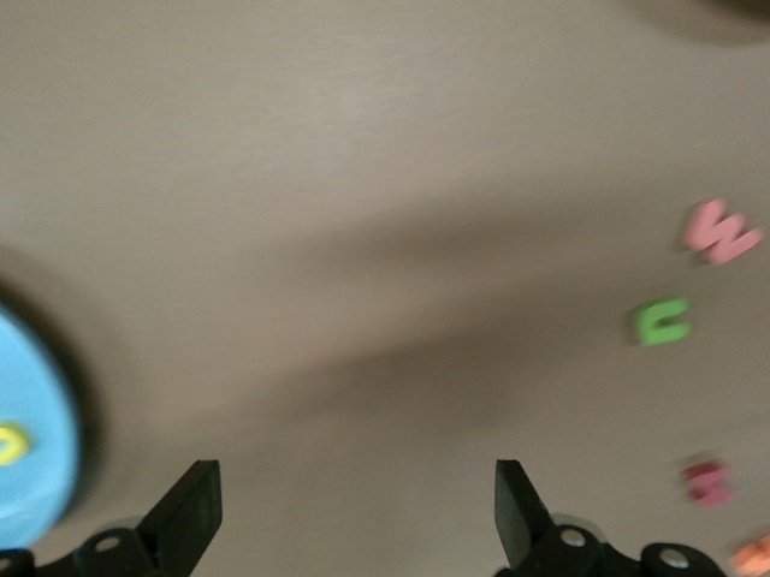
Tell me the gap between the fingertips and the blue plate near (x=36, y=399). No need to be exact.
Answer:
Something like 23 centimetres.
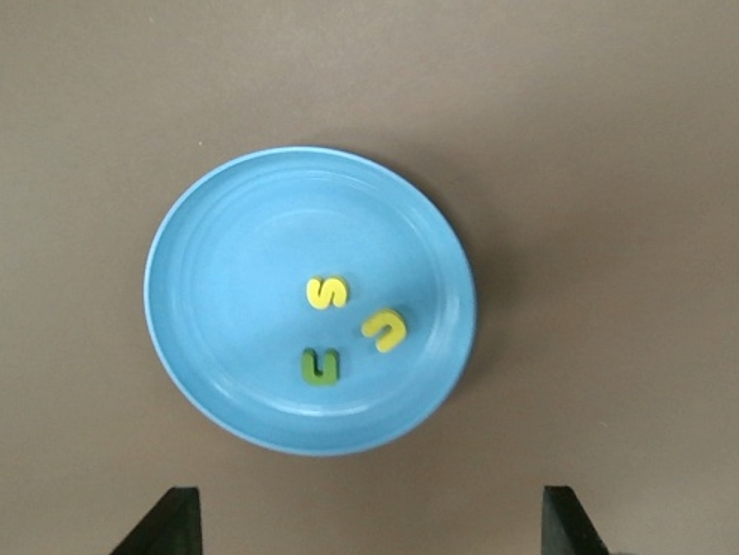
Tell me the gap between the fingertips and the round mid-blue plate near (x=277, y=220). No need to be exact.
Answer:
Something like 22 centimetres.
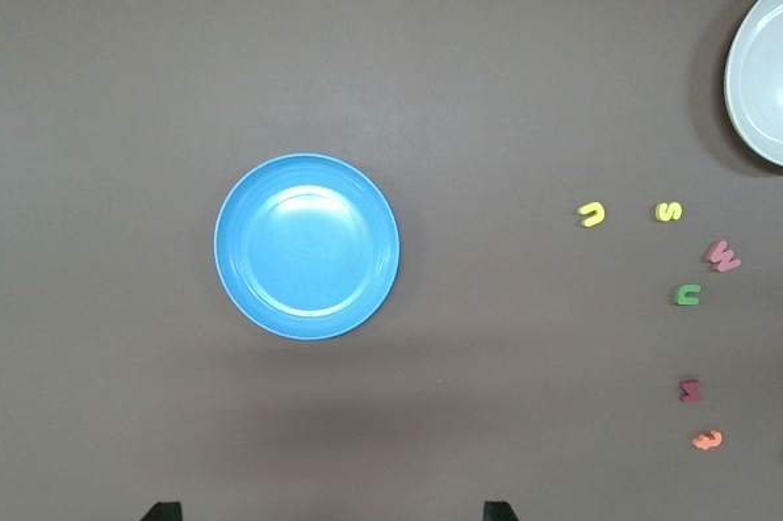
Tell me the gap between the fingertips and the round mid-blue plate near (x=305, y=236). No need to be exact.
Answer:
Something like 43 centimetres.
